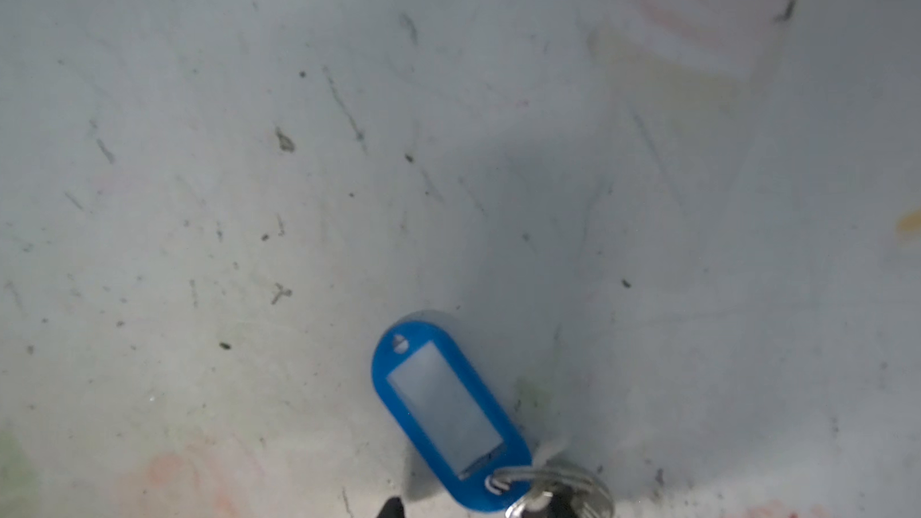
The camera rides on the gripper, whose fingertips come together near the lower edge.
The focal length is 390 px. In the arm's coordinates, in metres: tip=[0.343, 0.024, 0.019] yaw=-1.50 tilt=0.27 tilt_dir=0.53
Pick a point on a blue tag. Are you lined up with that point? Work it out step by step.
Blue tag: at (436, 397)
Spot straight below the gripper: (469, 502)
Gap right in the picture ≈ -0.008 m
Gap up in the picture ≈ 0.027 m
Picture right, in the arm's axes = (cos(yaw), sin(yaw)) = (cos(-1.50), sin(-1.50)) = (0.071, -0.997)
Picture up, in the arm's axes = (-sin(yaw), cos(yaw)) = (0.997, 0.071)
Move = gap right * picture right + gap up * picture up = -0.008 * (0.071, -0.997) + 0.027 * (0.997, 0.071) = (0.026, 0.010) m
Target = tip + move = (0.343, 0.024) + (0.026, 0.010) = (0.369, 0.034) m
Length of the move = sqrt(0.026^2 + 0.010^2) = 0.028 m
Lined up (within 0.02 m)? 0.028 >= 0.02, so no
